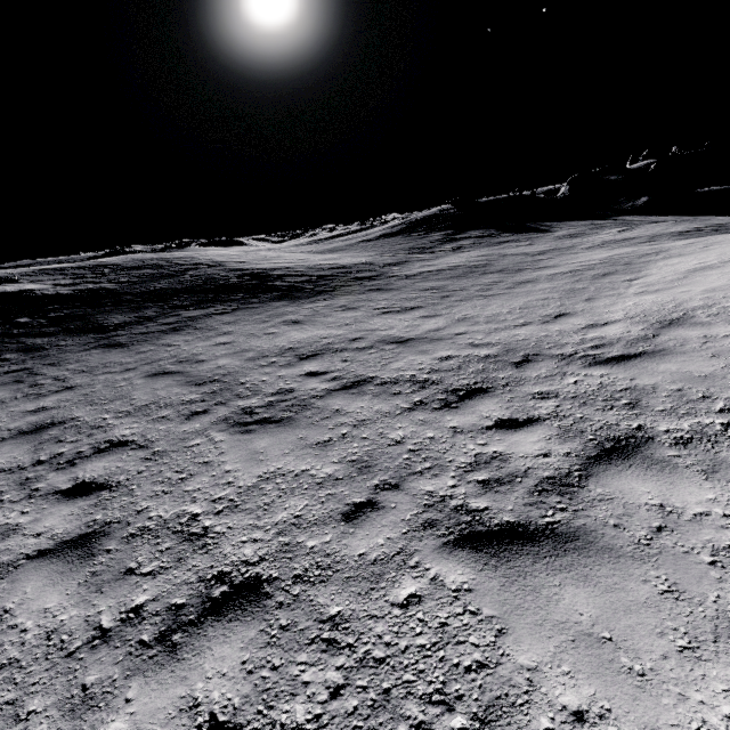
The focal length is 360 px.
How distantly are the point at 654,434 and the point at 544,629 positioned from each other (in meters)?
2.71

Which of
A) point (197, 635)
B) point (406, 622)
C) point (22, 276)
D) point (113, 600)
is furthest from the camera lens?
point (22, 276)

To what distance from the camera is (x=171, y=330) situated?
12.3m

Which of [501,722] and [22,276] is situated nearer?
[501,722]

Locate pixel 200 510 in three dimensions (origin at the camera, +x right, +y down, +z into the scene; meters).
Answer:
(-1.88, 1.66, 4.16)

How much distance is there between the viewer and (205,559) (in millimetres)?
3492

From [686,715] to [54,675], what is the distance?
160 inches

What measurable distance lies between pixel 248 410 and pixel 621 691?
5716 millimetres

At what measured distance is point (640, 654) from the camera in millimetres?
2148

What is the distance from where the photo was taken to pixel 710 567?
2525mm

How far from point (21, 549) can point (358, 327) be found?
7.64 metres

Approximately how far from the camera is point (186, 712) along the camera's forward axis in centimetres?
236

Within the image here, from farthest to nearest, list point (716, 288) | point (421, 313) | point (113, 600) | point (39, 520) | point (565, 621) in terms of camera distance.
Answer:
point (421, 313) > point (716, 288) > point (39, 520) > point (113, 600) > point (565, 621)

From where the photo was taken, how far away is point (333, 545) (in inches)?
134

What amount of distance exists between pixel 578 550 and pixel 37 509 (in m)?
6.15

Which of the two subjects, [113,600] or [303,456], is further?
[303,456]

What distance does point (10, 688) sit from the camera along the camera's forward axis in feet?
8.76

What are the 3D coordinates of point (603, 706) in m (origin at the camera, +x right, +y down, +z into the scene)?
(1.29, 1.84, 1.96)

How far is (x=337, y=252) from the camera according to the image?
27.3m

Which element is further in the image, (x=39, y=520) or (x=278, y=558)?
(x=39, y=520)

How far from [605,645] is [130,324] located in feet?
50.7

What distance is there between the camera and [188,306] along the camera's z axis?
14.9 m

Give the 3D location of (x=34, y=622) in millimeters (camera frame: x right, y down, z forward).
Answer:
(-2850, 2220, 3150)
